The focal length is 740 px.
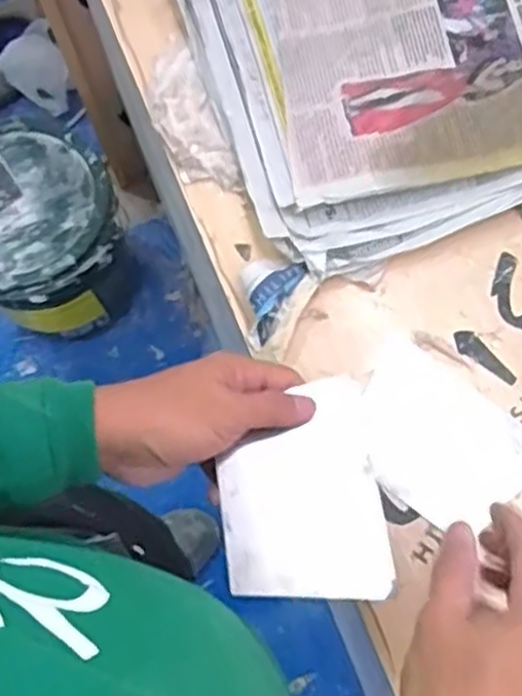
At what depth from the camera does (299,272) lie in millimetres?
563

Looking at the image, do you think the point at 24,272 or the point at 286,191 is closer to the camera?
the point at 286,191

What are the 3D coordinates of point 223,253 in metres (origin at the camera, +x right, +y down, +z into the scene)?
(-0.029, -0.074, 0.585)

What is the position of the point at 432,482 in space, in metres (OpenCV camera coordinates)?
(0.123, 0.097, 0.526)

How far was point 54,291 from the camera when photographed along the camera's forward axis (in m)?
1.228

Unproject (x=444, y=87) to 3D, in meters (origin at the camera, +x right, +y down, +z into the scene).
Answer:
(0.149, -0.212, 0.596)

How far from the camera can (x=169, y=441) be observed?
43.7cm

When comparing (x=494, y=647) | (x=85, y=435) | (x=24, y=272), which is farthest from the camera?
(x=24, y=272)

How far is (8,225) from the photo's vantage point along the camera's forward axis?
123.0 cm

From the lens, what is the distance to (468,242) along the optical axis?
57.7 centimetres

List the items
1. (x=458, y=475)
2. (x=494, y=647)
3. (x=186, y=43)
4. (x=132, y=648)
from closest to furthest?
(x=132, y=648), (x=494, y=647), (x=458, y=475), (x=186, y=43)

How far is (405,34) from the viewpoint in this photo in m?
0.615

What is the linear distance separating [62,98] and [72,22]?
18.53 inches

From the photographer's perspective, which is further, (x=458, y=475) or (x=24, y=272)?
(x=24, y=272)

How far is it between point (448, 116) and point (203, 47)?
0.711 feet

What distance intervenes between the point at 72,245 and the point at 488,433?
849 mm

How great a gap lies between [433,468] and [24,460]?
0.280m

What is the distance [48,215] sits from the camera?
4.041 feet

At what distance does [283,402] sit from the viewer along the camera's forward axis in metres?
0.475

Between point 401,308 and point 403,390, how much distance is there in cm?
6.5

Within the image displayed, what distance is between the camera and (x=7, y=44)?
1.686 meters

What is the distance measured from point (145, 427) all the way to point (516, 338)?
29.4cm

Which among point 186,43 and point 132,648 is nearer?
point 132,648
